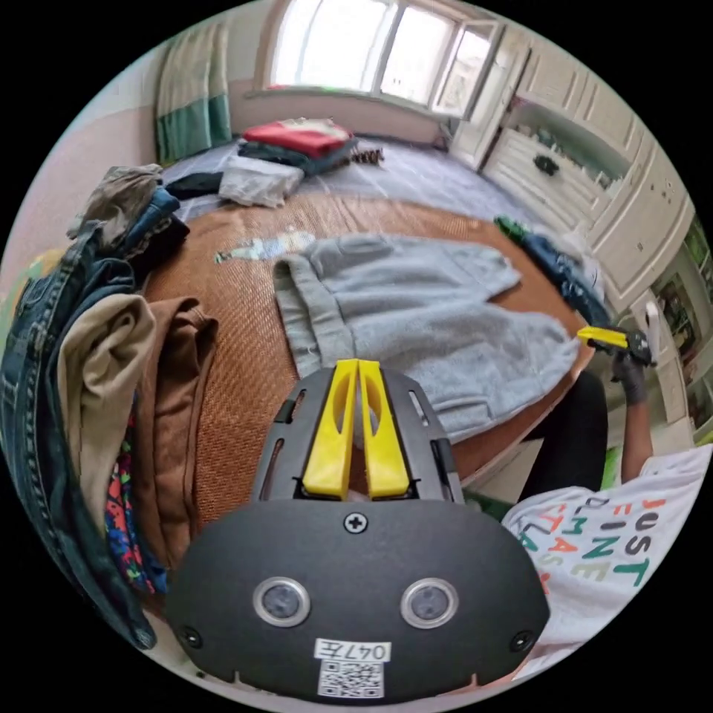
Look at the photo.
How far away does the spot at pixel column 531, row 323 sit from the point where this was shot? 0.416 meters
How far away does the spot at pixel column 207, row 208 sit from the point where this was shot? 0.433 meters
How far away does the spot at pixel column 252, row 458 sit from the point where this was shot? 0.212 meters
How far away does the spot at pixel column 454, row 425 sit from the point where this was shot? 0.265 meters
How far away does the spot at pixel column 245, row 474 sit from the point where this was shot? 0.205 meters
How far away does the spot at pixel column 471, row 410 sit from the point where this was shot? 0.280 meters
